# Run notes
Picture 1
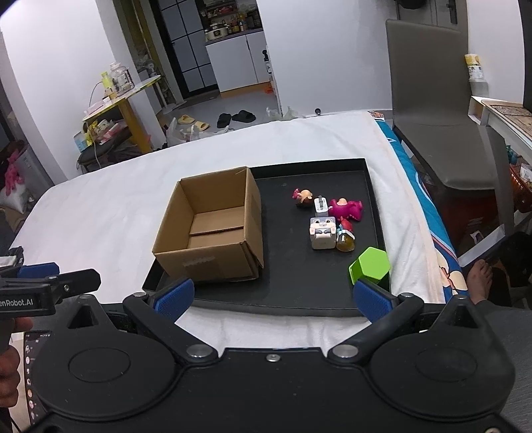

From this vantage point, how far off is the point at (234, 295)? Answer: 390 mm
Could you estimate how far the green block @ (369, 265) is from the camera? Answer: 328 mm
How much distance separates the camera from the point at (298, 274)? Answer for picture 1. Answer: 399 mm
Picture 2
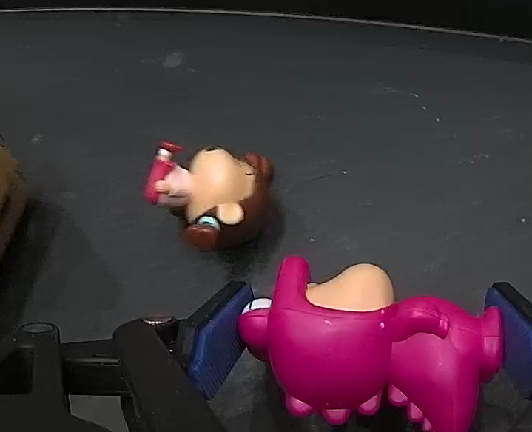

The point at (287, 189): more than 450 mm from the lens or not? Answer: no
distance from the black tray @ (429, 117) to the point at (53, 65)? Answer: 188 mm
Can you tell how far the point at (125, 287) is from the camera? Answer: 205 mm
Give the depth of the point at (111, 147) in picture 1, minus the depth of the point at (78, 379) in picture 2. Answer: 1281 mm
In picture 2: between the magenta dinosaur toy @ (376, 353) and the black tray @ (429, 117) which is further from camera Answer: the black tray
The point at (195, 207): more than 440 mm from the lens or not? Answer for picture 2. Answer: no
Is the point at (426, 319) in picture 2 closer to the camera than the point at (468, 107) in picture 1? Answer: yes
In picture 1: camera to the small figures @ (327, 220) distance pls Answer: 416 mm
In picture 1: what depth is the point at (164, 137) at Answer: 1988 mm
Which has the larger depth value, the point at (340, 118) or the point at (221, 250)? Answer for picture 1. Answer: the point at (340, 118)
